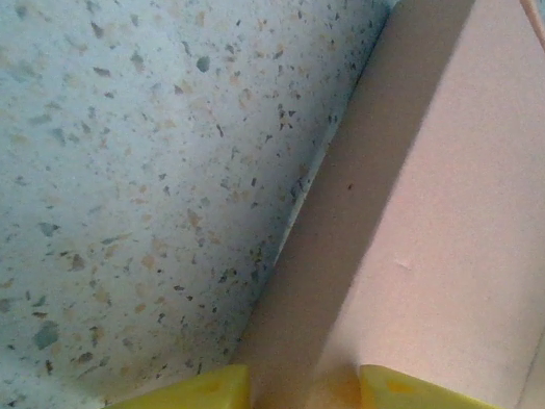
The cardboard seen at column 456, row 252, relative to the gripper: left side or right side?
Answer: Right.
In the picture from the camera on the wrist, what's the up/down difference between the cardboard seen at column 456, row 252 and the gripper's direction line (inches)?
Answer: Up 0.8 inches.
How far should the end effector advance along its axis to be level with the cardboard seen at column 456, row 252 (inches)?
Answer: About 1.1 inches.
